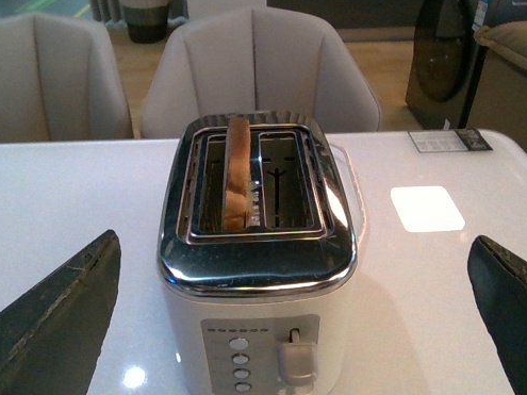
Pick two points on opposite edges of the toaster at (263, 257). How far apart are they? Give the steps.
Real size: about 14.1 cm
Endpoints: (158, 257), (356, 257)
Size in pixels = 356 - 158 = 198 px
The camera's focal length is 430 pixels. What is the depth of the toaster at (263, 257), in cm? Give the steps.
Distance from the camera = focal length * real size / size in pixels = 430 * 14.1 / 198 = 30.6 cm
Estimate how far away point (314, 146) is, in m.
0.422
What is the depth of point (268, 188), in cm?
47.3
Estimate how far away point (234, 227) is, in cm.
34.0
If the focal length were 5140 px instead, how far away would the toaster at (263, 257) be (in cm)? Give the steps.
Distance from the camera = focal length * real size / size in pixels = 5140 * 14.1 / 198 = 366.0 cm
